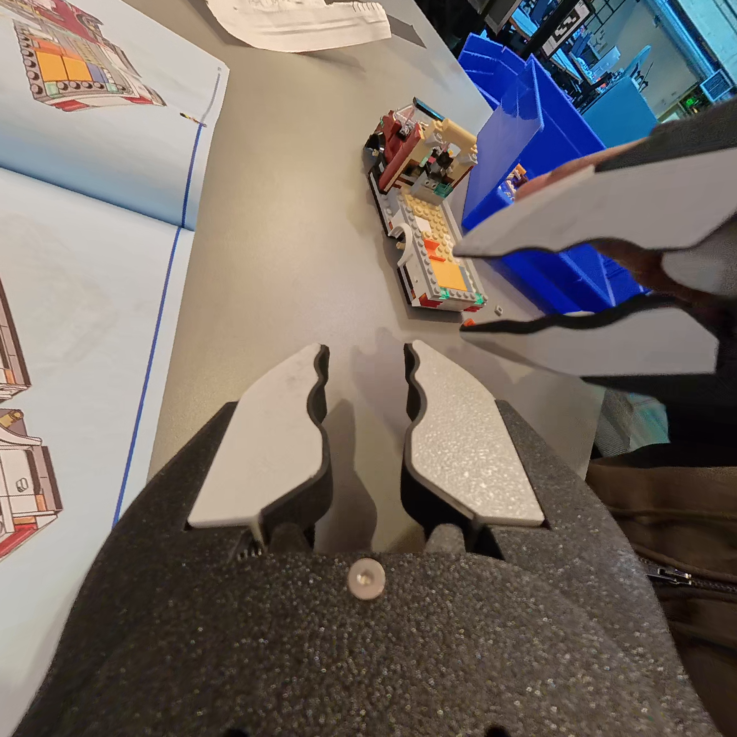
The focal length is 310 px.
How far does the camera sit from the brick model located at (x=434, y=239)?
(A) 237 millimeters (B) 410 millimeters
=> (A)
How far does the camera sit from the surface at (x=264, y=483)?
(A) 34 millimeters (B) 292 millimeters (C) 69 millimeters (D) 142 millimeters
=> (C)
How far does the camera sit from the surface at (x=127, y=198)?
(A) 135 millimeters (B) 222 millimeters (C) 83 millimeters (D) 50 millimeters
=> (A)
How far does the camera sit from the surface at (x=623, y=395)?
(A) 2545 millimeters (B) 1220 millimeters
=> (A)
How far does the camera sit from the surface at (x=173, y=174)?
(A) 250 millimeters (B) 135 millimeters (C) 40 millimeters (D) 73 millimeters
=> (B)
